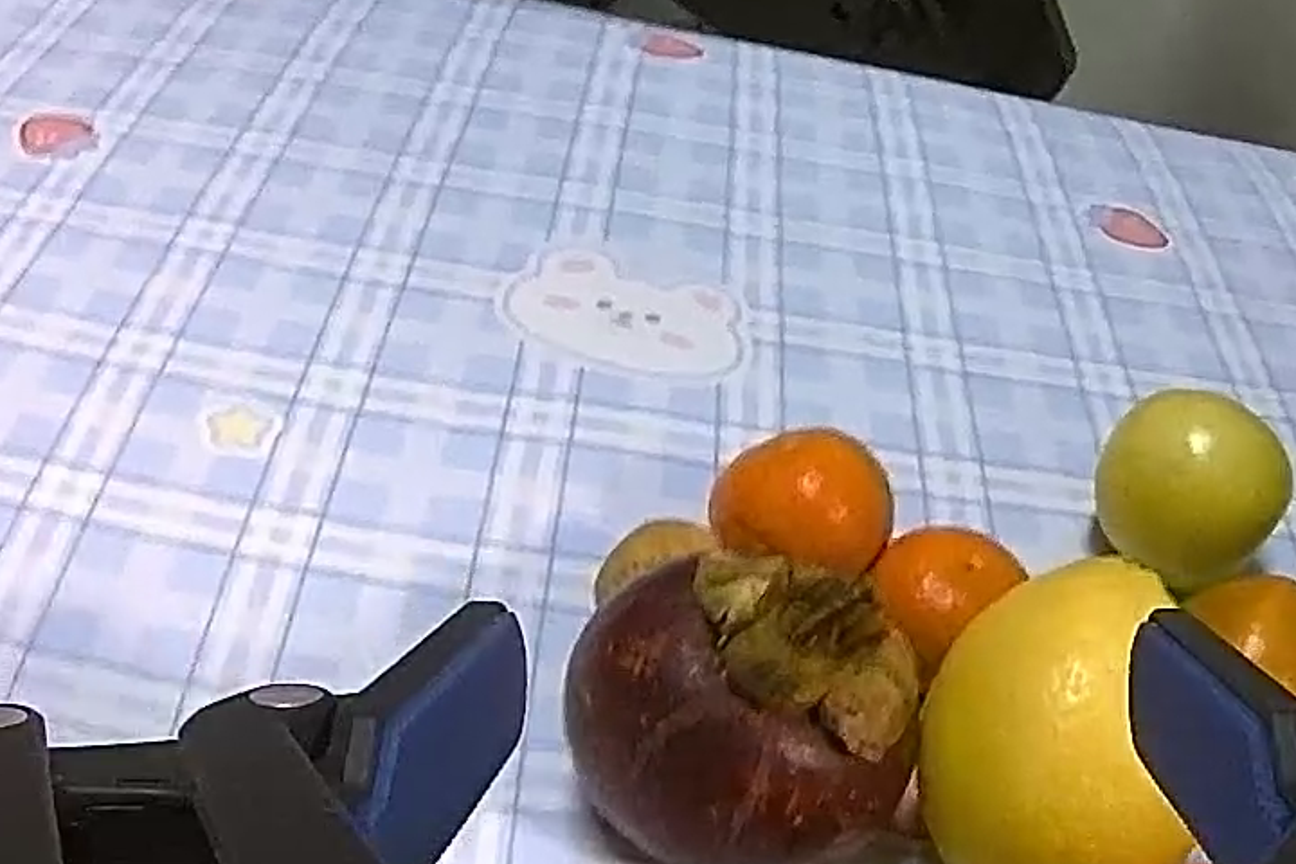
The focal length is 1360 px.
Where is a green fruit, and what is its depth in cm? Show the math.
Pixel: (1190, 483)
Edge pixels: (1109, 432), (1267, 537)
Size in the image = √((1267 - 1109)² + (537 - 432)²) = 190 px
Physical size ≈ 4.3 cm
Distance = focal length · physical size / size in the image = 1360 · 4.3 / 190 = 30.8 cm
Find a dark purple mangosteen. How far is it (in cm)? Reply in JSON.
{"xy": [738, 724], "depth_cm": 19.9}
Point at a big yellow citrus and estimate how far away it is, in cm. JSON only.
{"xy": [1055, 742], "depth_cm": 20.6}
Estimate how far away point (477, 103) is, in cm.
41.7
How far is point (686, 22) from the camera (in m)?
1.247
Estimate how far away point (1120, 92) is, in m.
1.319
